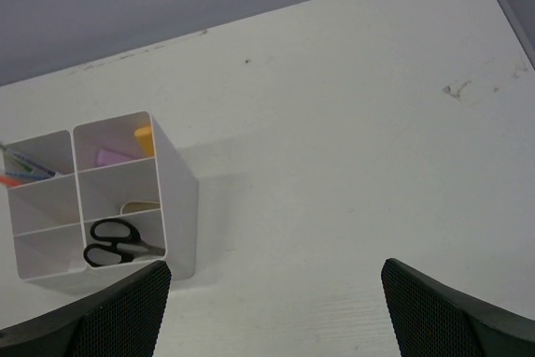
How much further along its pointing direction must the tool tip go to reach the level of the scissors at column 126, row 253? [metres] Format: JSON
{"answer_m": 0.145}
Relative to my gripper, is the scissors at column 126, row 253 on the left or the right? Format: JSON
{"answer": "left"}
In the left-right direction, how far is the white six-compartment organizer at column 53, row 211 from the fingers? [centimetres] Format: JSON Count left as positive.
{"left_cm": 28.5}
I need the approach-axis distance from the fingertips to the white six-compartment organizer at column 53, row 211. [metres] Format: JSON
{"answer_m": 0.220}
